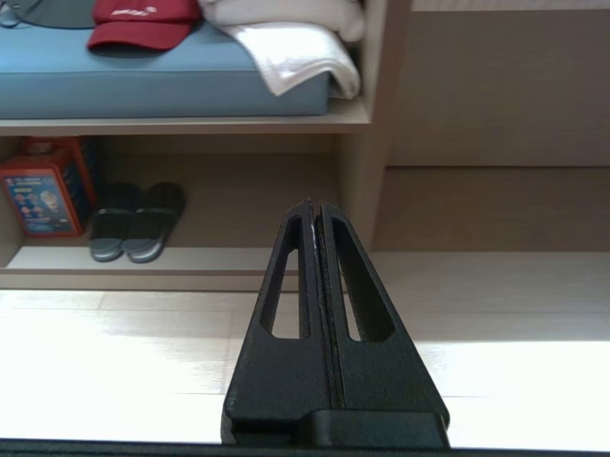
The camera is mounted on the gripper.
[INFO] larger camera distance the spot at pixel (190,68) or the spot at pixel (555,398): The spot at pixel (555,398).
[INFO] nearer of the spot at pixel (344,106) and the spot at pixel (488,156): The spot at pixel (344,106).
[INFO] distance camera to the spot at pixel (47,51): 677 millimeters.
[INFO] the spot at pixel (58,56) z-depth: 666 millimeters.
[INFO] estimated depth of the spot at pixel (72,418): 722 millimeters.
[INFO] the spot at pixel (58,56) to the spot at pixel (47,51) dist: 32 millimeters.
